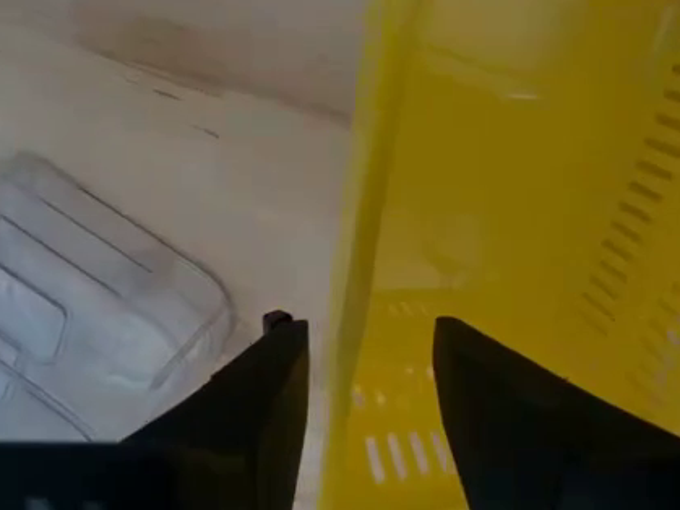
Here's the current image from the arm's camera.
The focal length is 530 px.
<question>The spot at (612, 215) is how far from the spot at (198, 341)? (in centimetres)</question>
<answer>About 18.3 cm.</answer>
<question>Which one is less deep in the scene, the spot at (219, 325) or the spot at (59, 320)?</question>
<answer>The spot at (59, 320).</answer>
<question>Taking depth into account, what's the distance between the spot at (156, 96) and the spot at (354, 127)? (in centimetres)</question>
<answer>About 9.5 cm.</answer>
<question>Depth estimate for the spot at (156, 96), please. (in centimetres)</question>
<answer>About 23.8 cm.</answer>
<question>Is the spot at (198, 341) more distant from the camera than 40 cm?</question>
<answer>No.</answer>
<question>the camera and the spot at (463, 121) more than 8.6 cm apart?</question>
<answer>Yes.</answer>
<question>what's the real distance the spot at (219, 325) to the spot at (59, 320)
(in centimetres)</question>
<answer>About 8.2 cm.</answer>
